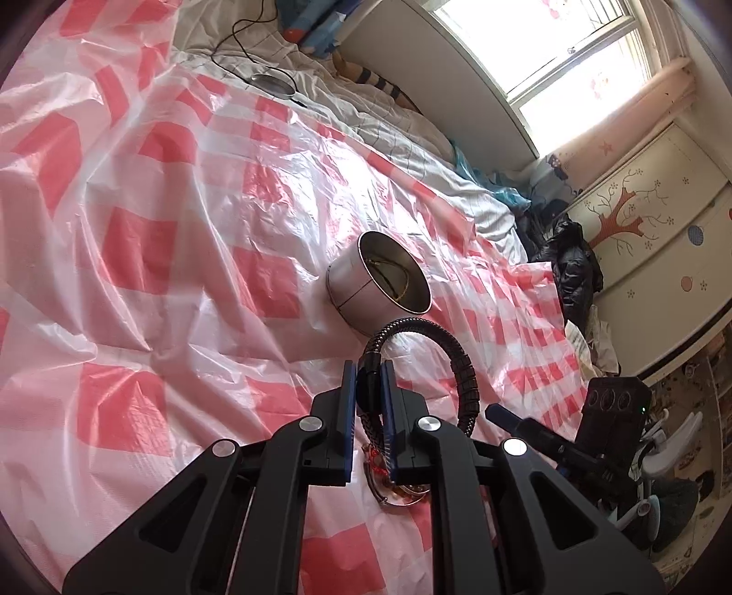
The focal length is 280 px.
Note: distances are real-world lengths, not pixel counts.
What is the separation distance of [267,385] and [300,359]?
3.9cm

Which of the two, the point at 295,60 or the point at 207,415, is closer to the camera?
the point at 207,415

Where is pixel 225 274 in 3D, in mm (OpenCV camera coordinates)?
(-99, -17, 185)

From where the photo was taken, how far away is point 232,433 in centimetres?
13.1

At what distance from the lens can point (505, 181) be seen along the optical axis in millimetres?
1268

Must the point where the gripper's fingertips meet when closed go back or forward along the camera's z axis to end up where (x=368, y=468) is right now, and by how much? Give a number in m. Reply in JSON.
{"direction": "forward", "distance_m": 0.049}

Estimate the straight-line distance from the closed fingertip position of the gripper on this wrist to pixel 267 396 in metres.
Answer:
0.076

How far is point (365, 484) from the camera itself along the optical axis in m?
0.168

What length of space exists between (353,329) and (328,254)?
0.266 feet

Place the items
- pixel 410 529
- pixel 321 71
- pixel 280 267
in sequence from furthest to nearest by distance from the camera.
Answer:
1. pixel 321 71
2. pixel 280 267
3. pixel 410 529

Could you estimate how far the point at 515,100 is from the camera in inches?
40.05

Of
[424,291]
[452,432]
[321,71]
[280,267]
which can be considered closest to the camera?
[452,432]

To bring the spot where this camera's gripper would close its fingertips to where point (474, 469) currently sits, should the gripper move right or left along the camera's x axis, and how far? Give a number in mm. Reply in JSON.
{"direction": "right", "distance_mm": 27}

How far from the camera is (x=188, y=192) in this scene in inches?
6.97

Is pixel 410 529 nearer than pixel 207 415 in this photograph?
No

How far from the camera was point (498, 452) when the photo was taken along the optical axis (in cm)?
6.4

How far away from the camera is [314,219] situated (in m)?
0.290

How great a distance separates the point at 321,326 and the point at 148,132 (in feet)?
0.788

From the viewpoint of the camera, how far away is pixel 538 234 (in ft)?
3.721

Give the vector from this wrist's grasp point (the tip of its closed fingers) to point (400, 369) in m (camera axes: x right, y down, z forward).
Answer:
(0.036, 0.034, 0.134)

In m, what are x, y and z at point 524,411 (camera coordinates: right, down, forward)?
(0.273, 0.194, 0.395)

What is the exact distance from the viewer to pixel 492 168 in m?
1.275

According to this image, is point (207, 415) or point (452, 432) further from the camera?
point (207, 415)

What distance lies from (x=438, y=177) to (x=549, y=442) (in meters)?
0.764

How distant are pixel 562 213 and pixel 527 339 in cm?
105.6

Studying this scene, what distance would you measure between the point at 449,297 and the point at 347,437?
0.336m

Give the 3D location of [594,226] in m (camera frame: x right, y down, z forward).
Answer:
(1.531, -0.468, 1.352)
